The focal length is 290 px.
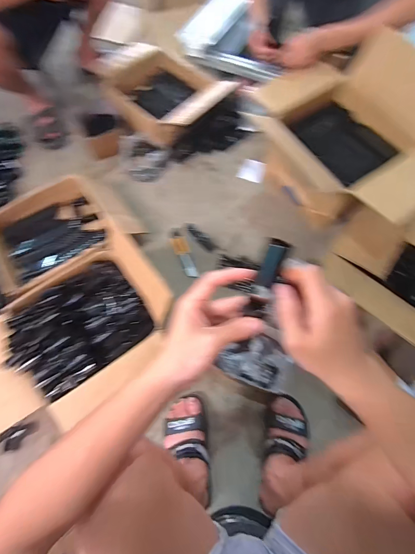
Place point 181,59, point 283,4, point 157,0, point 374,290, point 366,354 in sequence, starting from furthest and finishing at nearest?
point 157,0, point 181,59, point 283,4, point 374,290, point 366,354

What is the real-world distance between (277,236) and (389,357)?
491 mm

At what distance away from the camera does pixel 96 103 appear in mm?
1098

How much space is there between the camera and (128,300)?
0.74m

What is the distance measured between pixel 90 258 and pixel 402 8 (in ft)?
3.45

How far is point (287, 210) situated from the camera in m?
0.98

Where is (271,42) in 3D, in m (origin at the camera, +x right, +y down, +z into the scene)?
(0.198, -0.721, 0.899)

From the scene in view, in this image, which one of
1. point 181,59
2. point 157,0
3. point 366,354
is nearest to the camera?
point 366,354

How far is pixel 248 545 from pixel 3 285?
0.81 m

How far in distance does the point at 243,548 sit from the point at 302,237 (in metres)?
0.80

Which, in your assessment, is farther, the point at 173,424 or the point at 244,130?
the point at 244,130

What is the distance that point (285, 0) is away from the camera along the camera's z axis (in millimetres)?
988

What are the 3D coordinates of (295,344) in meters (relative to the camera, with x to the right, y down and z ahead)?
(0.093, 0.072, 0.311)

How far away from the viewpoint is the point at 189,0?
1356 millimetres

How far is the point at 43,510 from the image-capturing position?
0.29 m

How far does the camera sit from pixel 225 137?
108.9 centimetres

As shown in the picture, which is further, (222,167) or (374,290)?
(222,167)

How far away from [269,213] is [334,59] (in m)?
0.47

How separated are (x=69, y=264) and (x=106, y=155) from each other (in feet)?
1.68

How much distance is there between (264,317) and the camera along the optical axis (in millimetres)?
347

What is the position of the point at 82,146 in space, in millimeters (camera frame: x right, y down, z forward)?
(-472, -492, 1104)

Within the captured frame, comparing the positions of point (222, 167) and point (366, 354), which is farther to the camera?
point (222, 167)

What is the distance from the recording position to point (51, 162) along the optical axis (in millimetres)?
1118
